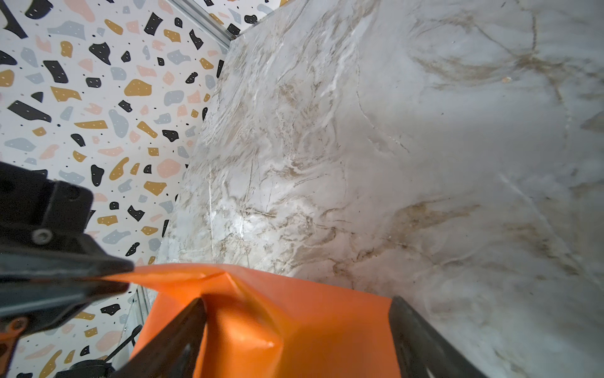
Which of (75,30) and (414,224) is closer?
(414,224)

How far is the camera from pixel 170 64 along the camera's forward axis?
593mm

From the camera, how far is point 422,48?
204 mm

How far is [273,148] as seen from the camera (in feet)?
1.092

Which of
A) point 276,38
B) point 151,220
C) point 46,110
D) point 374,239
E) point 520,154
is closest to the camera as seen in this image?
point 520,154

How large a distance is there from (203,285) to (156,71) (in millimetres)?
685

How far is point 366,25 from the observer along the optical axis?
26.4 centimetres

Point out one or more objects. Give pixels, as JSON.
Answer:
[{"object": "orange paper", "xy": [310, 320]}]

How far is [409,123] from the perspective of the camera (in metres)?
0.194

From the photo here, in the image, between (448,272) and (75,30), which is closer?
(448,272)

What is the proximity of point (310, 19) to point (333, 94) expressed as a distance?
0.177 metres

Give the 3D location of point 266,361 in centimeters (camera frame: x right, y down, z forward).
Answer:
(-1.1, 5.8, 7.6)

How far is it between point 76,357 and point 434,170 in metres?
0.942

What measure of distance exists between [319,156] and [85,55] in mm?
617

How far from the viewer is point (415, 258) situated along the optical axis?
16.4 centimetres

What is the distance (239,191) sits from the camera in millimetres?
371

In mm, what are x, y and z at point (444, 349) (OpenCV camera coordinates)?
(45, 47, 65)

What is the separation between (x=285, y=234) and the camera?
10.51 inches
